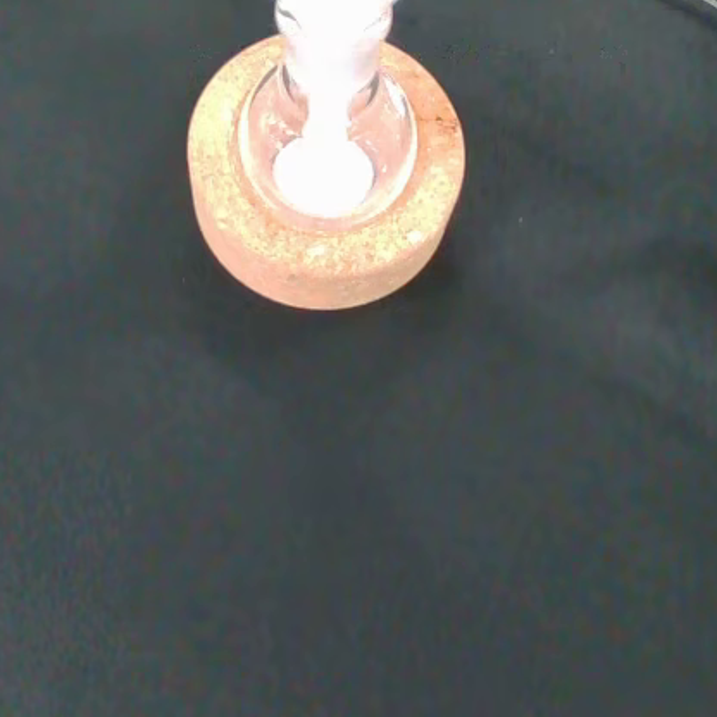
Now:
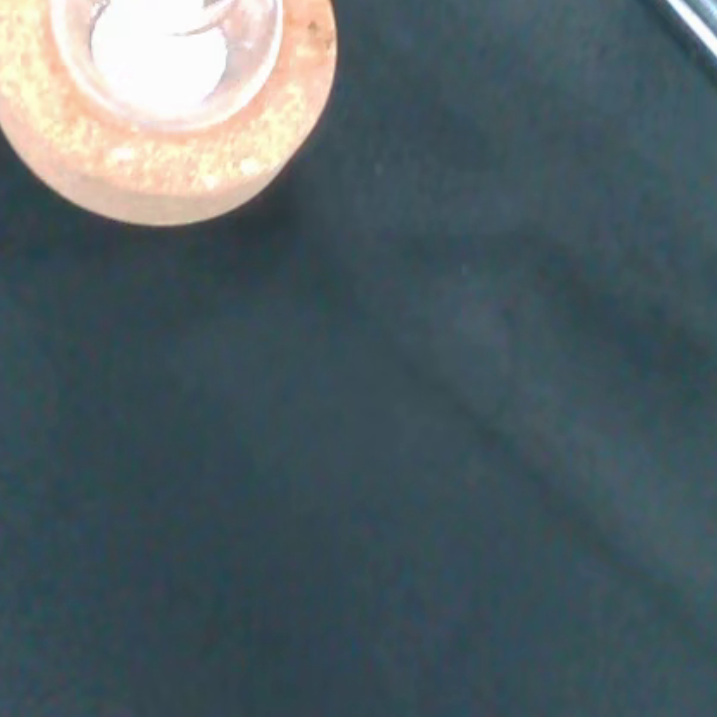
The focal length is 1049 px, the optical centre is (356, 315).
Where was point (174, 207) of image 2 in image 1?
[363, 285]
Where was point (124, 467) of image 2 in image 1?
[373, 504]
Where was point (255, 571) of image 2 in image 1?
[501, 571]
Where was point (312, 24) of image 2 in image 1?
[438, 118]
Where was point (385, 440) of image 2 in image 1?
[584, 441]
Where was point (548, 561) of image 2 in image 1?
out of view
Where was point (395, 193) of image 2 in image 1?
[540, 237]
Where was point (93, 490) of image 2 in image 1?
[353, 527]
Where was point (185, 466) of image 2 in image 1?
[421, 494]
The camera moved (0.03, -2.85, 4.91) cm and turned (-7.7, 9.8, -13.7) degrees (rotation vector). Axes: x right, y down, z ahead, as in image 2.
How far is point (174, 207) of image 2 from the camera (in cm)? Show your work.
In image 1: (363, 285)
Lens distortion: small
With the camera's turn undone = (363, 285) rotated by (7.7, -9.8, 13.7) degrees = (207, 123)
Shift in y = 123 - 207 = -84 px
Pixels from centre = 123 - 315 = -192 px
Depth = (focal length * move down - pixels from centre * move ahead) / shift = (1049 * (-2.85) - (-192) * 4.91) / (-84) = (-2989.65 - (-942.72)) / (-84) = -2046.93 / (-84) = 24.4 cm
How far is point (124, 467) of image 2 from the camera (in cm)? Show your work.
In image 1: (373, 504)
Lens distortion: small
With the camera's turn undone = (373, 504) rotated by (7.7, -9.8, 13.7) degrees = (166, 341)
Shift in y = 341 - 467 = -126 px
Pixels from centre = 341 - 315 = 26 px
Depth = (focal length * move down - pixels from centre * move ahead) / shift = (1049 * (-2.85) - 26 * 4.91) / (-126) = (-2989.65 - 127.66) / (-126) = -3117.31 / (-126) = 24.7 cm
